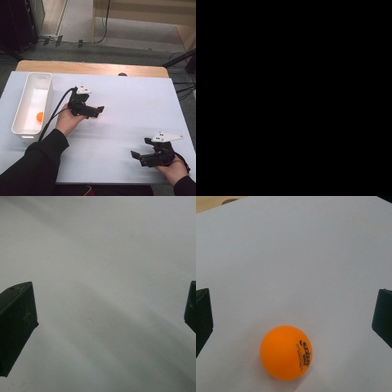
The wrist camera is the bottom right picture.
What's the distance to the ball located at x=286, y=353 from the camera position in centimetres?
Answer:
Roughly 12.1 centimeters
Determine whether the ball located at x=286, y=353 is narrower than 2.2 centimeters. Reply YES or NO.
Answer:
NO
